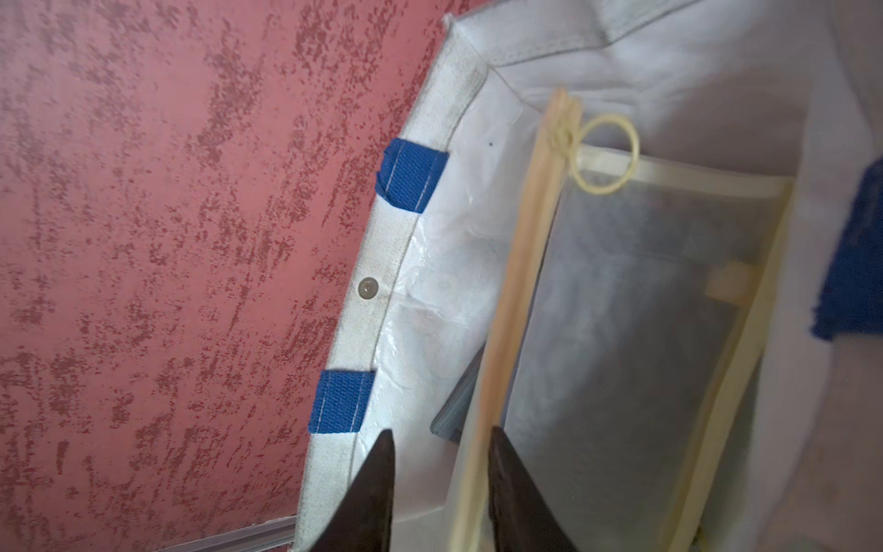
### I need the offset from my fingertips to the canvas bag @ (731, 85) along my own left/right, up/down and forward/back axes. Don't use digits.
twelve centimetres to the right, nine centimetres up and eight centimetres forward

